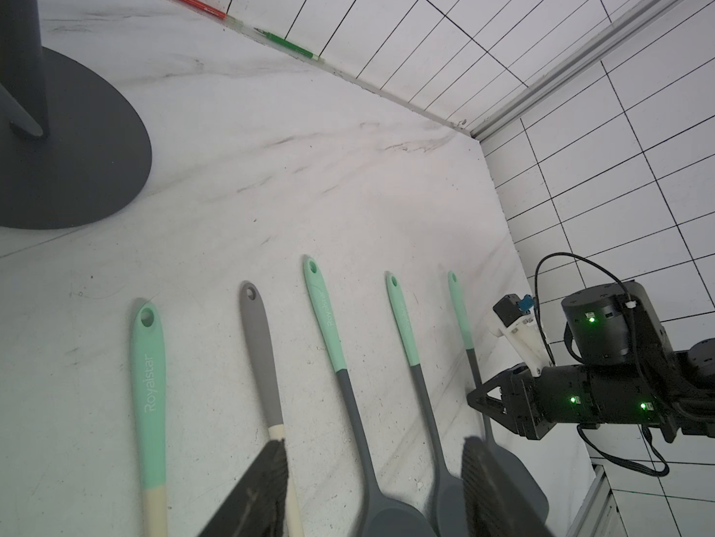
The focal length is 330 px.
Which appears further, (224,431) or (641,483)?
(641,483)

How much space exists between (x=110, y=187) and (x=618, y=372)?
1.493 feet

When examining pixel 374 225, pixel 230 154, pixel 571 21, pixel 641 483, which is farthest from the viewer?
pixel 641 483

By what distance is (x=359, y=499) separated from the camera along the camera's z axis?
0.302 m

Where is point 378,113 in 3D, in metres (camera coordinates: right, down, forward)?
(0.036, -0.229, 0.516)

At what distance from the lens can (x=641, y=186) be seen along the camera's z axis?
0.560 metres

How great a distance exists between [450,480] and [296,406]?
20.3 centimetres

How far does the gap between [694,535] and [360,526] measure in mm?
638

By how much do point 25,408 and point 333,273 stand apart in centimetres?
24.2

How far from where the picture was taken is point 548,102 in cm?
66.7

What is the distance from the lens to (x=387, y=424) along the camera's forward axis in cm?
34.8

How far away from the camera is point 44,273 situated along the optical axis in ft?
0.695

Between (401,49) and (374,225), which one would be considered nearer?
(374,225)

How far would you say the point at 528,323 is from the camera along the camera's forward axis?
1.313 ft

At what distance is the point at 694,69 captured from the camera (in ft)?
1.655

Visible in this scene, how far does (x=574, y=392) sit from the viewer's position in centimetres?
32.9

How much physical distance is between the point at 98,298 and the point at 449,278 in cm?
41.4

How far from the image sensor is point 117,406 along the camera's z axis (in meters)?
0.215

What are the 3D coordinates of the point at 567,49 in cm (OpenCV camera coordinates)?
(38.7, -37.8, 58.5)

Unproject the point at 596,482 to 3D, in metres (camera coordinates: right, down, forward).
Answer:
(0.445, 0.372, 0.594)

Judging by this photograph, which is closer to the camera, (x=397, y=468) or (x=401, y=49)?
(x=397, y=468)

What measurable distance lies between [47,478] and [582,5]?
0.792 metres

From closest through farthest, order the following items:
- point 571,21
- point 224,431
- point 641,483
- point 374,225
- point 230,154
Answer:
point 224,431 < point 230,154 < point 374,225 < point 571,21 < point 641,483
